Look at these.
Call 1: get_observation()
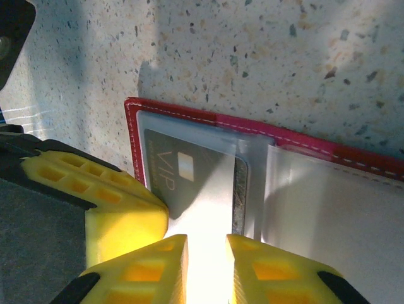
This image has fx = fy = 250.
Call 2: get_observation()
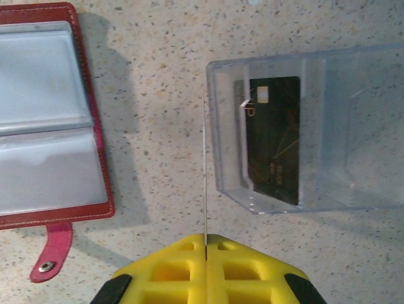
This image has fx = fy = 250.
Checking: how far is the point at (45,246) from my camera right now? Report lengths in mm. 204
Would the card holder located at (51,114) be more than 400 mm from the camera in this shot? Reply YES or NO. NO
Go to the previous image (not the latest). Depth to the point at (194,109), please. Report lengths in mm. 101
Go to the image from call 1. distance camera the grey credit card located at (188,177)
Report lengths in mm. 105
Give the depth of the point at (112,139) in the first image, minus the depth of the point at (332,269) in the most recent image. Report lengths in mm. -91
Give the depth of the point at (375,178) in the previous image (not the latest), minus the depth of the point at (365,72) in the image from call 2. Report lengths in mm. -136
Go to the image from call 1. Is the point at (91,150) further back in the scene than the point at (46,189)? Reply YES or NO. YES
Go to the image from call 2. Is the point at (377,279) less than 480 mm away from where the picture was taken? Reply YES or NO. YES
